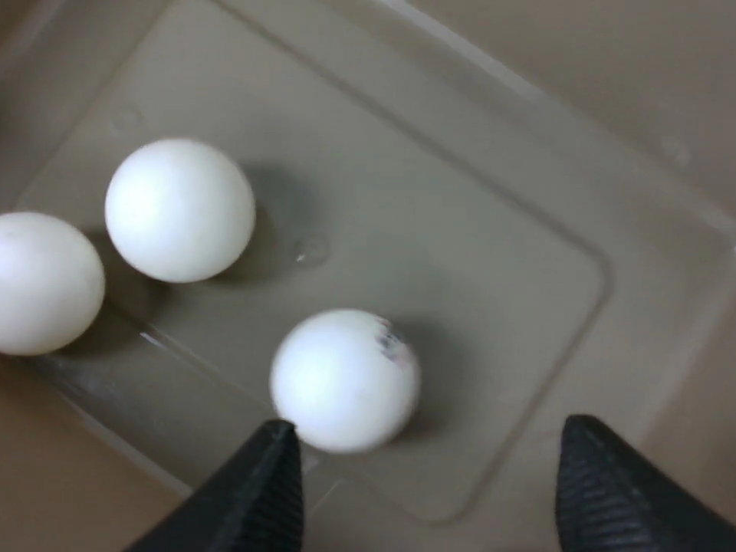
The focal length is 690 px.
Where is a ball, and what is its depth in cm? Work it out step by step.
Location: (25, 274)
Endpoints: (24, 212), (24, 354)
Span in pixels = 354 - 212 = 142 px
Actual span ≈ 4.0 cm
Distance = focal length × actual span / span in pixels = 690 × 4.0 / 142 = 19.4 cm
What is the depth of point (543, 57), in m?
0.221
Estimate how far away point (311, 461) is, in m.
0.221
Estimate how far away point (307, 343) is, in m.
0.189
